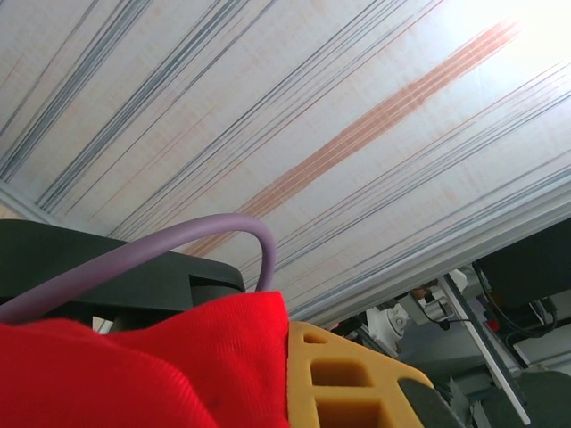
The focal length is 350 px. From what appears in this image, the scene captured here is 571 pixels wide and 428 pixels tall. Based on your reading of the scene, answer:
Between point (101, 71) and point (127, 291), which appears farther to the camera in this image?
point (101, 71)

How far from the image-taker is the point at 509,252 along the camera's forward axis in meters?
0.775

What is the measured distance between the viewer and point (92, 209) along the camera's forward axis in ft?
1.871

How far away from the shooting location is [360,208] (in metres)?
0.543

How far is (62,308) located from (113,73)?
0.434 m

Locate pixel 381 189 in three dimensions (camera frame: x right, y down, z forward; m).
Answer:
(0.150, -0.033, 0.523)

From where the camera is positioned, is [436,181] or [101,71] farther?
[436,181]

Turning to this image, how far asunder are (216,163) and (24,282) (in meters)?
0.425

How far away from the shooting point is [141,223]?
582mm

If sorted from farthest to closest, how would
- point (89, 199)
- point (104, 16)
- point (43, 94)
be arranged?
point (89, 199) → point (43, 94) → point (104, 16)

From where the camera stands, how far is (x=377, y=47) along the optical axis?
16.44 inches

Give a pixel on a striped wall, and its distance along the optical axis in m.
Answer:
[357, 116], 0.465 m

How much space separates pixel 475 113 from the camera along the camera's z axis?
0.453 meters

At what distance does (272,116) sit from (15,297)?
0.413 m

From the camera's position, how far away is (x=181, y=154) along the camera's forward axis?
50.9cm

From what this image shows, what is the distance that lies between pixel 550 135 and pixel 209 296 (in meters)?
0.520

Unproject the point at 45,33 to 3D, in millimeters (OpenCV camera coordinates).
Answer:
(-295, -222, 428)

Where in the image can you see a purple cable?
(178, 236)

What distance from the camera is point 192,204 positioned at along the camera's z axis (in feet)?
1.824
